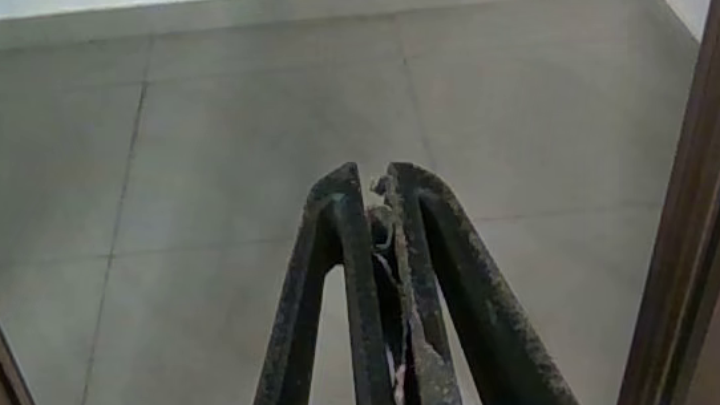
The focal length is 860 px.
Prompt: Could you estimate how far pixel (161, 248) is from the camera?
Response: 158 cm.

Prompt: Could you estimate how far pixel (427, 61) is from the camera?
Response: 200 cm.

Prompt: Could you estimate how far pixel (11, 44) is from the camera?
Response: 215 cm.

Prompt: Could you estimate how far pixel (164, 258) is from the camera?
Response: 156 cm.

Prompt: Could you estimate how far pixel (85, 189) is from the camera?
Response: 171 cm.

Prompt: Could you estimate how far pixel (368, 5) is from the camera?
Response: 223 cm.

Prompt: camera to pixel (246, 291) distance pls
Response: 150 cm.

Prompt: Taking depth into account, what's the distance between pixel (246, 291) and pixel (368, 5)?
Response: 101 cm.

